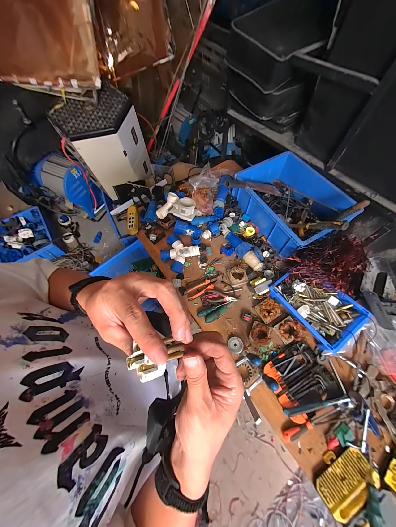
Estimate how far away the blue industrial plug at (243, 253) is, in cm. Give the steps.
Edge pixels: (223, 233), (263, 266)
True span parallel to the image plane ≈ 24.8 cm
Span in pixels = √((263 - 223)² + (266 - 233)²) = 52 px
Focal length ≈ 180 px
Distance = focal length × true span / span in pixels = 180 × 24.8 / 52 = 85.8 cm
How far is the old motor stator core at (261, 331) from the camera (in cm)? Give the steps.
Edge pixels: (258, 321), (259, 346)
True span parallel to the image plane ≈ 10.0 cm
Span in pixels = √((259 - 258)² + (346 - 321)²) = 25 px
Distance = focal length × true span / span in pixels = 180 × 10.0 / 25 = 72.0 cm
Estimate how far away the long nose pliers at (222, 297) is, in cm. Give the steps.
Edge pixels: (206, 291), (236, 301)
True span parallel to the image plane ≈ 14.0 cm
Span in pixels = √((236 - 206)² + (301 - 291)²) = 32 px
Distance = focal length × true span / span in pixels = 180 × 14.0 / 32 = 78.8 cm
